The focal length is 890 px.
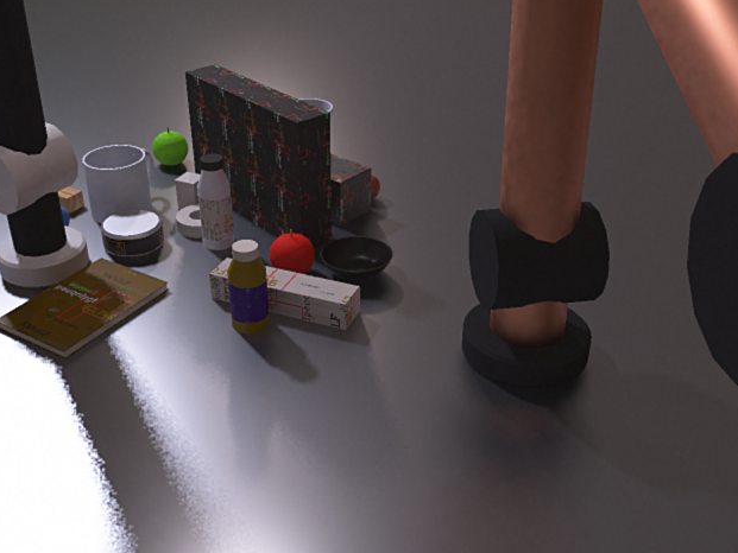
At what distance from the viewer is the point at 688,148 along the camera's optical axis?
1.546m

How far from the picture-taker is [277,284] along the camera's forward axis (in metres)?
1.088

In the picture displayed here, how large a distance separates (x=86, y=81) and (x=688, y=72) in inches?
62.91

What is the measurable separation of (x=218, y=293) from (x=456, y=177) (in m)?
0.500

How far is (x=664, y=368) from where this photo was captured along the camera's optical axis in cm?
101.3

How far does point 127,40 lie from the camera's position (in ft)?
6.902

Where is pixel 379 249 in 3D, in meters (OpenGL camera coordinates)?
(0.014, 0.036, -1.202)

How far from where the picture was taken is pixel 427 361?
1.019 meters

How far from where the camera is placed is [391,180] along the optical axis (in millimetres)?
1432

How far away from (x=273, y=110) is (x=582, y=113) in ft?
1.474

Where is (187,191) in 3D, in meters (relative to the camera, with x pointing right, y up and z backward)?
(-0.273, 0.127, -1.318)

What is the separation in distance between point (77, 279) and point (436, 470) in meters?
0.556

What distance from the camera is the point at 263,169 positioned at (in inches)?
48.48

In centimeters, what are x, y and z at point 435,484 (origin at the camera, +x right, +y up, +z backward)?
(6.3, -19.9, -85.1)

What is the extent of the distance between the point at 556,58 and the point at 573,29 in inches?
1.16

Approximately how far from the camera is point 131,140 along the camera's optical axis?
5.166ft

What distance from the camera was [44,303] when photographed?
1094 mm

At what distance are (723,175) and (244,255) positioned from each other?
67.6cm
